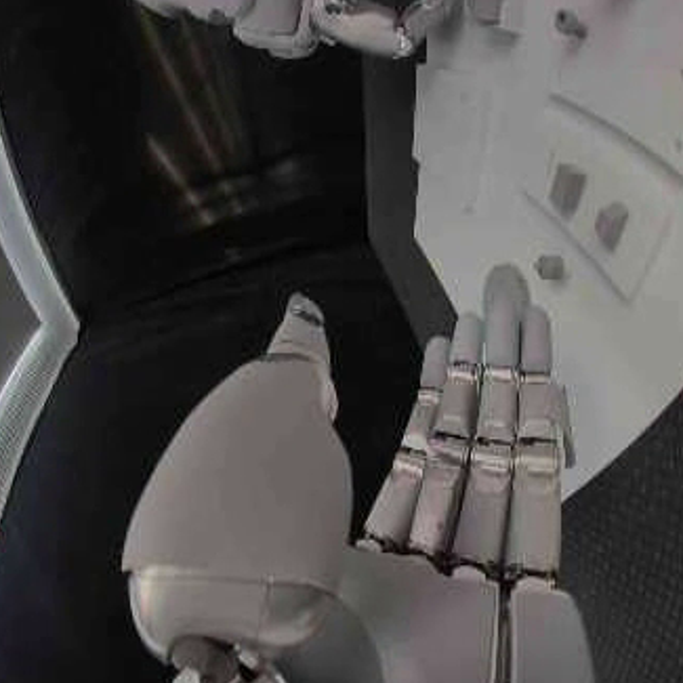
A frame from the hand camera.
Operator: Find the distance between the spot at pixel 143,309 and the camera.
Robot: Approximately 137.8 cm.
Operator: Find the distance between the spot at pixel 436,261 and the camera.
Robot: Approximately 40.1 cm.
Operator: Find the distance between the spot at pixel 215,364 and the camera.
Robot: Approximately 109.9 cm.
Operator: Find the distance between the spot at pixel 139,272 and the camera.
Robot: Approximately 132.1 cm.
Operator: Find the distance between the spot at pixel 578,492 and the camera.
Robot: Approximately 16.4 cm.
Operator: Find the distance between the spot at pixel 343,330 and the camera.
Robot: Approximately 115.7 cm.
